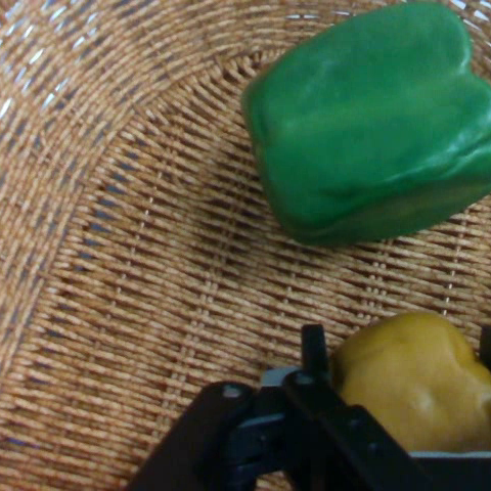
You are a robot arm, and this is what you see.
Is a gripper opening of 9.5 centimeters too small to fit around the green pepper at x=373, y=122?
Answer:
No.
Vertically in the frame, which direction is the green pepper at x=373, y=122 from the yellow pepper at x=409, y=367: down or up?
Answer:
Up.
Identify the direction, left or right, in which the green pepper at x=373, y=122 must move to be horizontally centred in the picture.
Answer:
Left.
